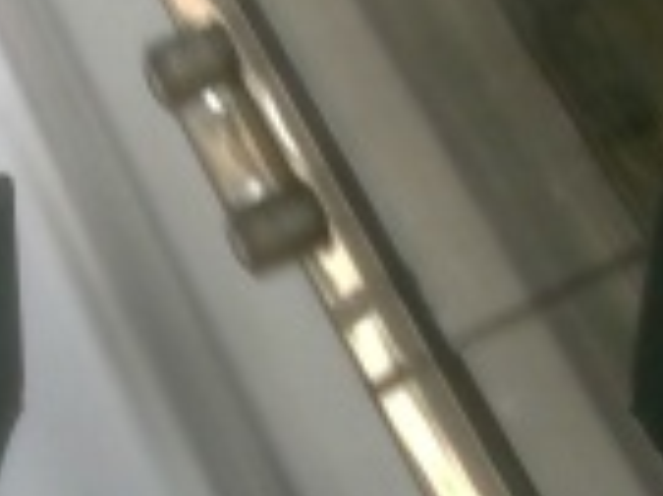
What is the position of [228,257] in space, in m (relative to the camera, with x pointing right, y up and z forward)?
(-0.018, -0.002, 0.184)

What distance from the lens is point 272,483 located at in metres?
0.174

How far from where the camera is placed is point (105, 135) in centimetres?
18.5

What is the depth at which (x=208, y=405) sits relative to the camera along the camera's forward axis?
0.572 feet

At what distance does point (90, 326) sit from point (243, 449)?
0.032 meters

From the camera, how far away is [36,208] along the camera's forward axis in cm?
17.6

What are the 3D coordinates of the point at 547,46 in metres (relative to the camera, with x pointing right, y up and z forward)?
(0.042, 0.040, 0.215)

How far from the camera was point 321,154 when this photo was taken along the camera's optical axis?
5.07 inches

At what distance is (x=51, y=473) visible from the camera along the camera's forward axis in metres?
0.163

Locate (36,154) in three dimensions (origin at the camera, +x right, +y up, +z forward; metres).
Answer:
(-0.051, 0.016, 0.179)

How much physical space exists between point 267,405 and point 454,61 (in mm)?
81

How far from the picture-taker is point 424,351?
0.125m

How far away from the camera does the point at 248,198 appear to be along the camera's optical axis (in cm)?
13.7

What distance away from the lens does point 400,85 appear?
0.209 metres

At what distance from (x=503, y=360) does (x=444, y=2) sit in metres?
0.074

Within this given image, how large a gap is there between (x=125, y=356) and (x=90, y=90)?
4.8cm

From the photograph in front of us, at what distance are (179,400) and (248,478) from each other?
0.054ft
